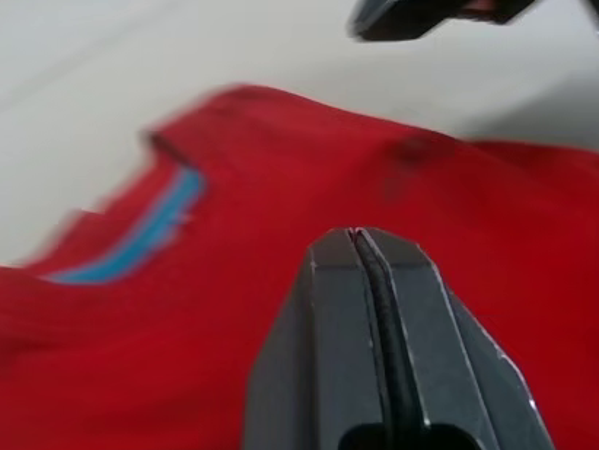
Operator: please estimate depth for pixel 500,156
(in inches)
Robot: 10.2in
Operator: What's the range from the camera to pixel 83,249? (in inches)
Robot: 8.8in
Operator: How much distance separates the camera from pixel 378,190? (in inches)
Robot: 9.6in
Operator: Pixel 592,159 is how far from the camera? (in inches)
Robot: 10.2in
